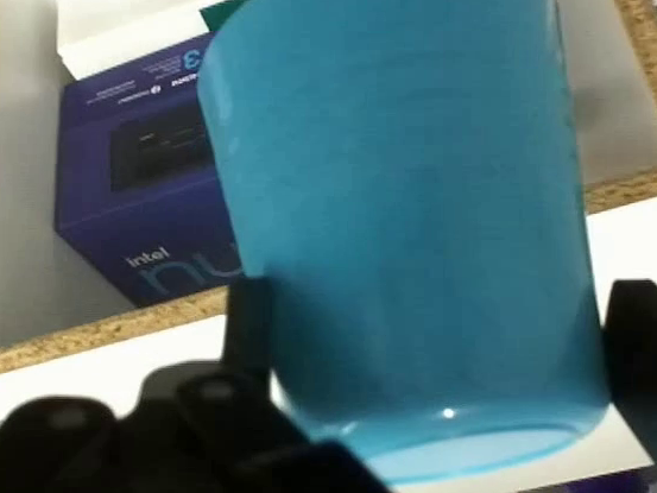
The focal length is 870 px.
The distance from the camera to the blue cup at (404, 153) comes out to 151 mm.
From the viewpoint of this photo, the spot at pixel (450, 184) is 150 mm away.
Measured in 3D, the distance from the blue cup at (404, 153) to the spot at pixel (294, 242) is 25 mm.
The z-distance from the camera to the spot at pixel (339, 474) is 93 mm.
The distance between the lens and the spot at pixel (488, 258) is 147 mm.
Between the spot at pixel (187, 113) and the spot at pixel (294, 242), the lens is nearest to the spot at pixel (294, 242).
From the viewpoint of this photo, the spot at pixel (247, 59) is 169 mm away.
The camera is separated from the spot at pixel (406, 150) by 151 mm.
